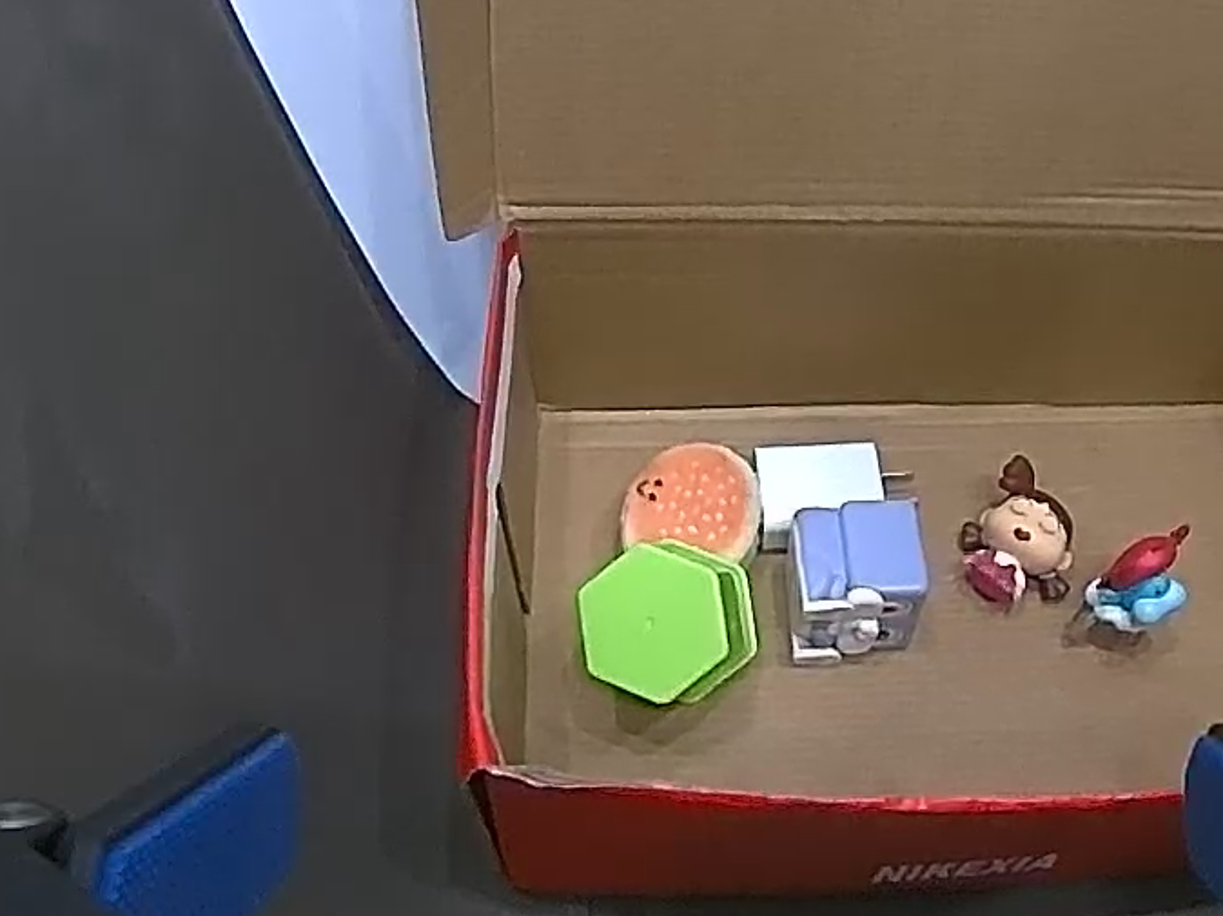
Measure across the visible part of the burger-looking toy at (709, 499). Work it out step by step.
True size ≈ 4.7 cm
Endpoints: (628, 486), (758, 508)
Size in the image = √((758 - 628)² + (508 - 486)²) = 132 px
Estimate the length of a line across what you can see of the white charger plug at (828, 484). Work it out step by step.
True size ≈ 4.7 cm
Endpoints: (760, 493), (884, 477)
Size in the image = √((884 - 760)² + (493 - 477)²) = 125 px
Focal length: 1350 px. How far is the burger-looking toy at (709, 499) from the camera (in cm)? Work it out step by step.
Depth = focal length × true size / size in the image = 1350 × 4.7 / 132 = 48.1 cm
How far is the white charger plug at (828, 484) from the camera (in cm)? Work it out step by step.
Depth = focal length × true size / size in the image = 1350 × 4.7 / 125 = 50.8 cm
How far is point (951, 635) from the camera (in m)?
0.480
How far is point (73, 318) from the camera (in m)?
0.272
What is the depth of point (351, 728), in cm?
39.2
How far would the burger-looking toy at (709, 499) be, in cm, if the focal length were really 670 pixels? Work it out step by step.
Depth = focal length × true size / size in the image = 670 × 4.7 / 132 = 23.9 cm
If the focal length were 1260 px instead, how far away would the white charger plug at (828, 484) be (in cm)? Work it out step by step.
Depth = focal length × true size / size in the image = 1260 × 4.7 / 125 = 47.4 cm
